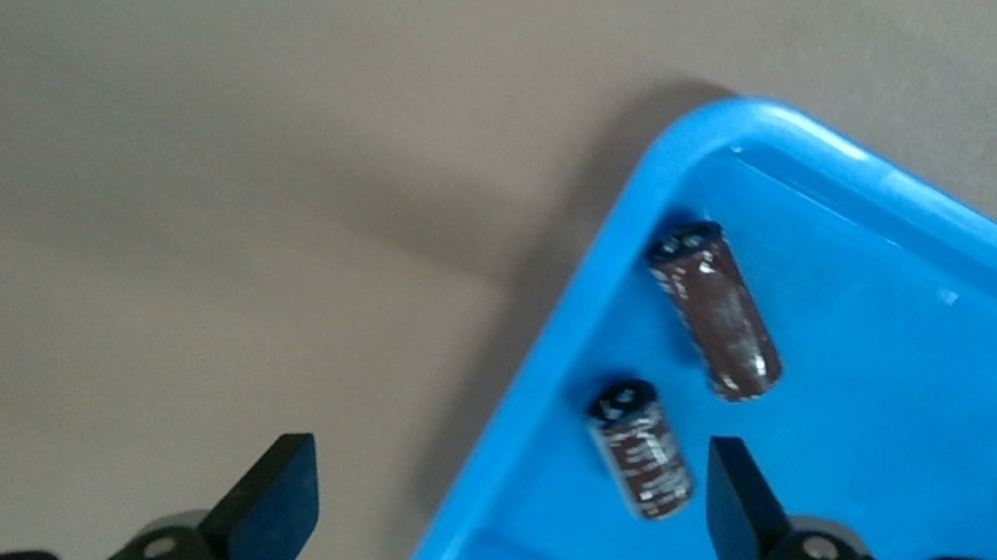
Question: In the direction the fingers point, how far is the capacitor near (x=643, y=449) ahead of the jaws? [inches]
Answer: 3.1

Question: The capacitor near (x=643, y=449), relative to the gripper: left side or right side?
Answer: right

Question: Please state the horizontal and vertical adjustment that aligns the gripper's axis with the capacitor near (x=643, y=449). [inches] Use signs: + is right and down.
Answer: [1.7, 1.1]

